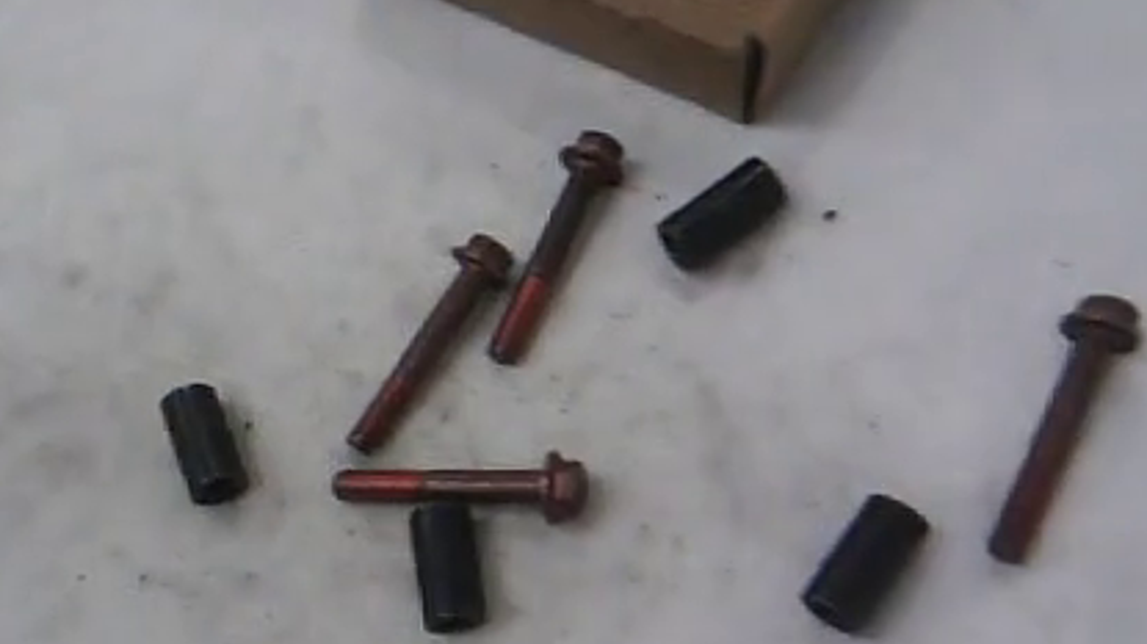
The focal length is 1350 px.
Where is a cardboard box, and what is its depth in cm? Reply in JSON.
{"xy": [711, 4], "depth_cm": 42.2}
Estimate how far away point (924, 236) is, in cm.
38.6
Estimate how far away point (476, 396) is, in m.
0.401
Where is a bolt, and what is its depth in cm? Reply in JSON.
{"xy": [1098, 327], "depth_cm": 35.4}
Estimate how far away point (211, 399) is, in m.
0.407
